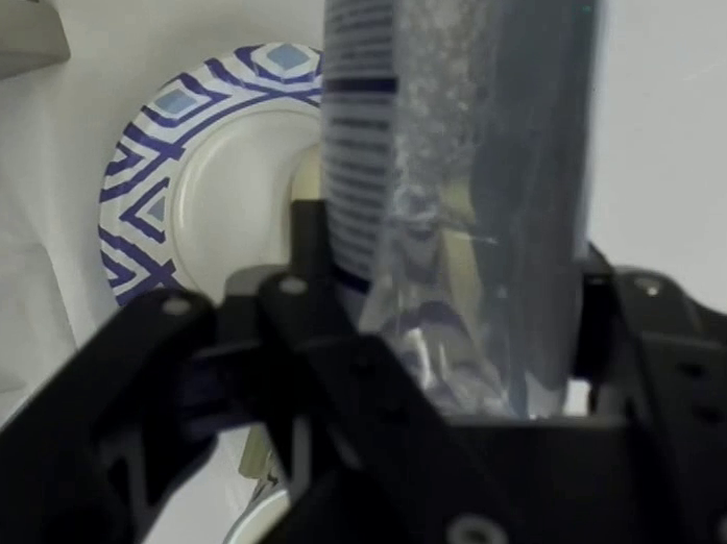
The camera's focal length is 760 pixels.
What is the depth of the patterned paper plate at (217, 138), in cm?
33.9
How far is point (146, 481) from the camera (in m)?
0.104
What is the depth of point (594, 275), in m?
0.134
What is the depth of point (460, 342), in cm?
14.6
